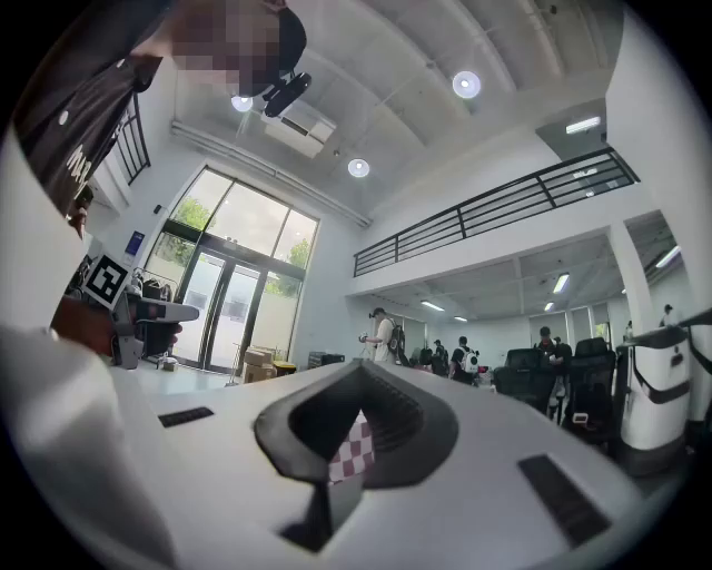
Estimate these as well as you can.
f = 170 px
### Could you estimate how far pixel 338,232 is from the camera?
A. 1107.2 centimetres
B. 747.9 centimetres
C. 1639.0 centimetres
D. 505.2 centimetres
D.

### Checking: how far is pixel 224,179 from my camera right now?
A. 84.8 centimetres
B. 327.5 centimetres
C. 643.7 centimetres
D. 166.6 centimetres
B.

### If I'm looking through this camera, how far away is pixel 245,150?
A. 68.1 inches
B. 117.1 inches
B.

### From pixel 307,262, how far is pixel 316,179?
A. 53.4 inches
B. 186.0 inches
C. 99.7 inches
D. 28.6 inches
C.

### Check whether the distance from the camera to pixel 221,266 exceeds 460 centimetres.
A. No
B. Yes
A.

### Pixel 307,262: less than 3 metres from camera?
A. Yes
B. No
B.

